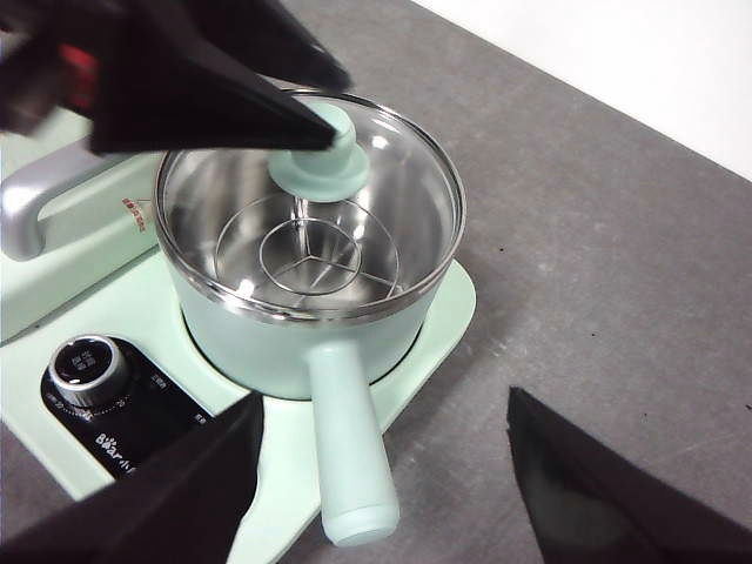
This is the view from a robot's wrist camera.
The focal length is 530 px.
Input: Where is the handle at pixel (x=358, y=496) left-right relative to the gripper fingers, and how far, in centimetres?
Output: Left 1.1 centimetres.
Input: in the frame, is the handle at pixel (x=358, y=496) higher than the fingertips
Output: No.
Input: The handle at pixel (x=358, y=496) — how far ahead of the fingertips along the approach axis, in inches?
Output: Roughly 2.4 inches.
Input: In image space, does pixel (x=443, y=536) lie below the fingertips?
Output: Yes.
